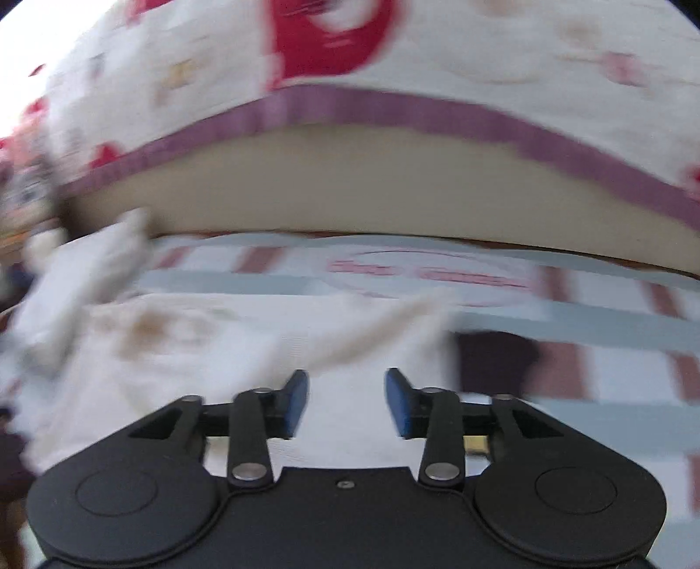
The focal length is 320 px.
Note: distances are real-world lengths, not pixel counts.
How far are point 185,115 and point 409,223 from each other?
1.198ft

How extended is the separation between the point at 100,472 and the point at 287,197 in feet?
1.494

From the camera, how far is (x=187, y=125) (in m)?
0.395

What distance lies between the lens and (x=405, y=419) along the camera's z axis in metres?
0.091

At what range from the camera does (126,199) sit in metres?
0.563

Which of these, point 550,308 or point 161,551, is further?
point 550,308

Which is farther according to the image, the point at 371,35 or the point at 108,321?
the point at 108,321

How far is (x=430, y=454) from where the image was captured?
0.062 meters

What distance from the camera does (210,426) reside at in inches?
3.29

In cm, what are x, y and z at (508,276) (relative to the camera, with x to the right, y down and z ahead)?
(19.9, -3.1, 36.1)

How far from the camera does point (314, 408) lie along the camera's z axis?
0.923ft

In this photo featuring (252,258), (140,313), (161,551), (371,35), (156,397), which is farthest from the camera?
(252,258)

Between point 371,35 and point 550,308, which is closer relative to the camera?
point 371,35

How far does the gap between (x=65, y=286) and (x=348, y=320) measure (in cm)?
52.3

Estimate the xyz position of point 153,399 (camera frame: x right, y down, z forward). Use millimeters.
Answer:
(-213, 109, 312)

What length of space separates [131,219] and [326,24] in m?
0.537

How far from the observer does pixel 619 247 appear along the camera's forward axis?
0.325 m

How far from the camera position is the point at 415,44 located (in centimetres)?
25.7

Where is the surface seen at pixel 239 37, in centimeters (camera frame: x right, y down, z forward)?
(-12.8, -32.5, 28.8)

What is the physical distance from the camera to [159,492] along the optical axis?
0.045 m

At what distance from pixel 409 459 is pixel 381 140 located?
1.109 ft

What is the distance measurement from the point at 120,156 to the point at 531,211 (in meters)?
0.689

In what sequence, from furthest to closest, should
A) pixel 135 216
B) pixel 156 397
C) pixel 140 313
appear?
pixel 135 216 > pixel 140 313 > pixel 156 397
